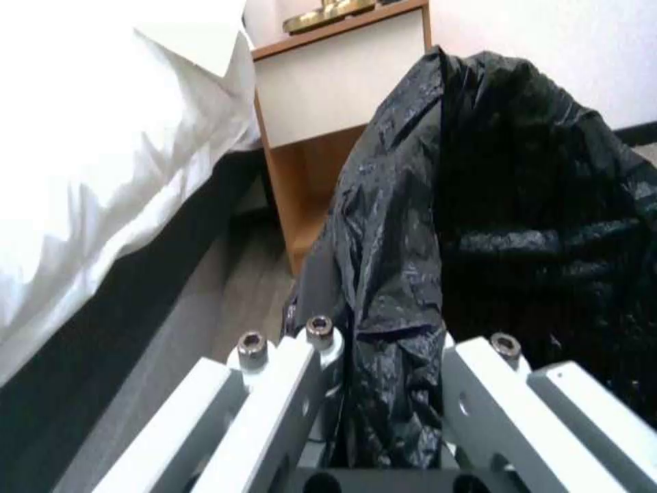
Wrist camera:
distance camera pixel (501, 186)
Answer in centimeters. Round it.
19 cm.

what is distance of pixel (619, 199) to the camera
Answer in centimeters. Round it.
18 cm.

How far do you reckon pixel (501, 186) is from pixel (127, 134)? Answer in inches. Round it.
15 in.

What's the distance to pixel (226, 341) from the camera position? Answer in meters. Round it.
0.77 m.

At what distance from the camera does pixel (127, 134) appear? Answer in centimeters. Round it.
38 cm.

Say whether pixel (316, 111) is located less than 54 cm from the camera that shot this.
No.

